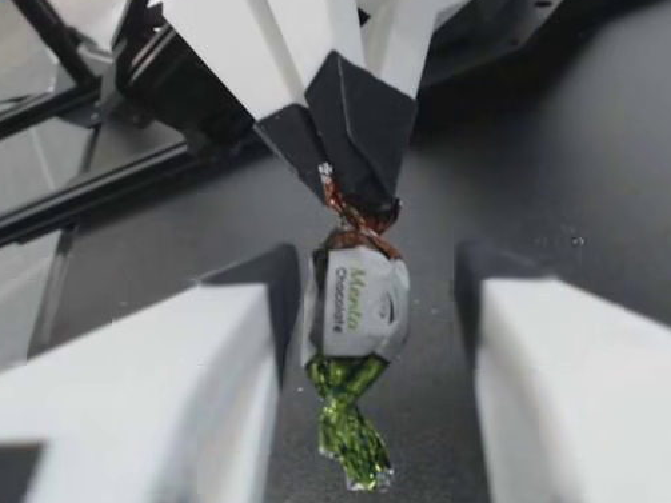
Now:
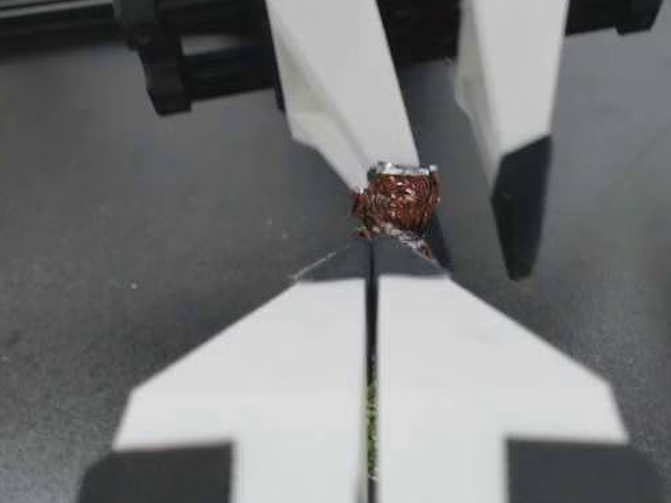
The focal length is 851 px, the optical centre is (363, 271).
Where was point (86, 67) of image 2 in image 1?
[224, 193]
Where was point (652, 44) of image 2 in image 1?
out of view
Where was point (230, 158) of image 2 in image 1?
hidden
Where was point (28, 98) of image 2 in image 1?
[179, 233]
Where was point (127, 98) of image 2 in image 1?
[265, 213]
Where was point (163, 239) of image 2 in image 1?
hidden
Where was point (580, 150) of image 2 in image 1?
out of view
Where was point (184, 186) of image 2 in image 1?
hidden
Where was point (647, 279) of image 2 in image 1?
out of view
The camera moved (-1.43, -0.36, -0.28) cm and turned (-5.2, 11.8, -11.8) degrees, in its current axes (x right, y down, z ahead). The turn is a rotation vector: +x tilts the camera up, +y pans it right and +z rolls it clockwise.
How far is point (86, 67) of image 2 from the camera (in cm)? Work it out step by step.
Same point in image 1: (224, 193)
Lens distortion: small
Without the rotation = (224, 193) rotated by (5.2, -11.8, 11.8) degrees = (62, 60)
Shift in x = 62 - 86 = -24 px
Pixels from centre = 62 - 363 = -301 px
Depth = (focal length · move right - pixels from centre · move ahead) / shift = (851 · (-1.43) - (-301) · (-0.28)) / (-24) = (-1216.93 - 84.28) / (-24) = -1301.21 / (-24) = 54.2 cm
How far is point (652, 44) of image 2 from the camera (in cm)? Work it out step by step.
Same point in image 1: out of view, so can't triangulate
Estimated depth ≈ 50.9 cm
